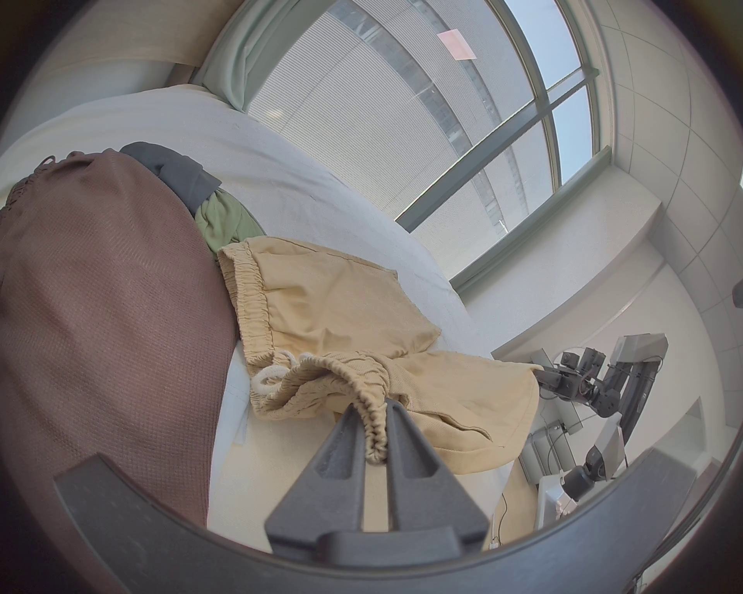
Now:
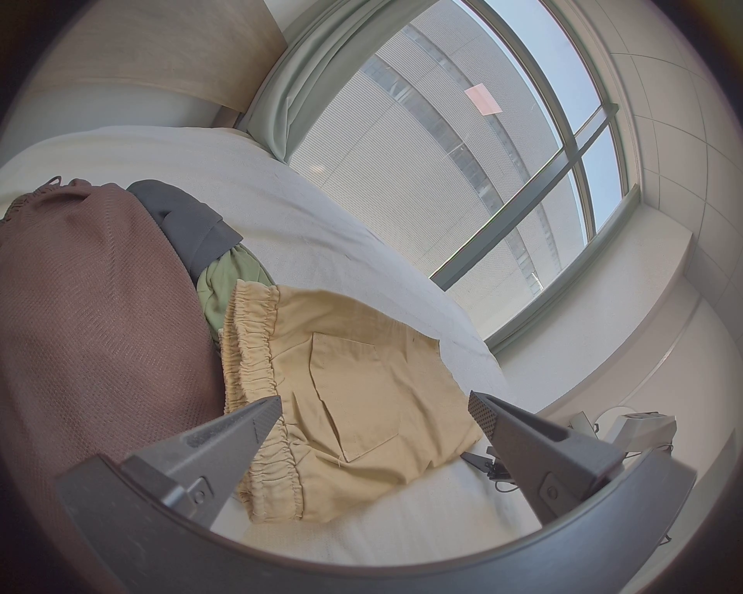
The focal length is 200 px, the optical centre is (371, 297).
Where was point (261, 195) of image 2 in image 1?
[228, 145]
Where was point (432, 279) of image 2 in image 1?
[398, 220]
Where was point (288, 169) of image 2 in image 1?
[247, 118]
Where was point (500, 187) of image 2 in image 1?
[471, 133]
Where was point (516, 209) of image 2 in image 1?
[483, 154]
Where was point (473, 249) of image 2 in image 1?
[438, 191]
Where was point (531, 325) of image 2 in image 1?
[495, 266]
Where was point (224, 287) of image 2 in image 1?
[216, 220]
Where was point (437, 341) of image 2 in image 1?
[396, 273]
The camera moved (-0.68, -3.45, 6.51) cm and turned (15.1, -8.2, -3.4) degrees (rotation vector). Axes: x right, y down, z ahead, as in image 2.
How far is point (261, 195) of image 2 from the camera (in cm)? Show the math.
Match in image 1: (228, 145)
Lens distortion: too large to triangulate
Estimated depth ≈ 38.7 cm
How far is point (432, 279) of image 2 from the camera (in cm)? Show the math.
Match in image 1: (398, 220)
Lens distortion: small
With the camera's turn undone = (398, 220) rotated by (-15.1, 8.2, 3.4) degrees = (428, 277)
Shift in x = 428 − 432 = -4 px, too small to triangulate
Estimated depth ≈ 149.3 cm
